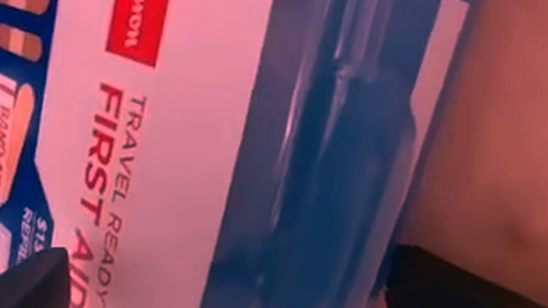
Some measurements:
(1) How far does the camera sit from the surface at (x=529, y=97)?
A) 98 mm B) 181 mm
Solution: A)
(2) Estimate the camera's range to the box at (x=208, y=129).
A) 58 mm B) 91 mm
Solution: B)
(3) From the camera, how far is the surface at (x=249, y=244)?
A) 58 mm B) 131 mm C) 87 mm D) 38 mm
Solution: C)
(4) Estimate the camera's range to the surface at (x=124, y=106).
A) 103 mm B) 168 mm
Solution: A)
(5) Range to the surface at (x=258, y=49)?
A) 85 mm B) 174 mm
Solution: A)
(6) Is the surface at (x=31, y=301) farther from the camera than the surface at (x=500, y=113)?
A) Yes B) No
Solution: B)
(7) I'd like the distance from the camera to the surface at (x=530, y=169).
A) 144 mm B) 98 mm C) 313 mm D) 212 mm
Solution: B)
